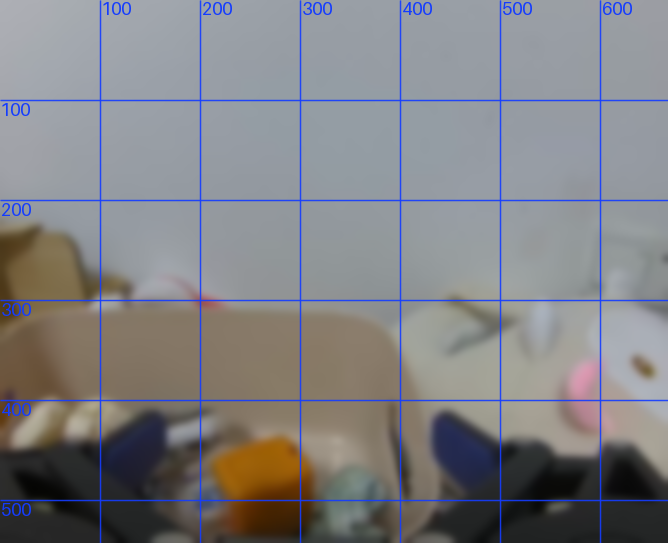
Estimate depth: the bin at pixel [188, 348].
About 326 millimetres from the camera.
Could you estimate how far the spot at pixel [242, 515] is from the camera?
It's roughly 210 millimetres from the lens.
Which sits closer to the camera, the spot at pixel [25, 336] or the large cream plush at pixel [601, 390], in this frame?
the large cream plush at pixel [601, 390]
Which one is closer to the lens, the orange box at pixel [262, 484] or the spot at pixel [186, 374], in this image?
I'd say the orange box at pixel [262, 484].
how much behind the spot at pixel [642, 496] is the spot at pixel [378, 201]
382 millimetres farther.
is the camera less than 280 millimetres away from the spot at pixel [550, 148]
No
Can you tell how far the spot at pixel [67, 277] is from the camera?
442 millimetres from the camera.
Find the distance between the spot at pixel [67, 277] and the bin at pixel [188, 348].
I get 231 millimetres.
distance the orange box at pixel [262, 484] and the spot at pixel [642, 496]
Just about 194 millimetres.
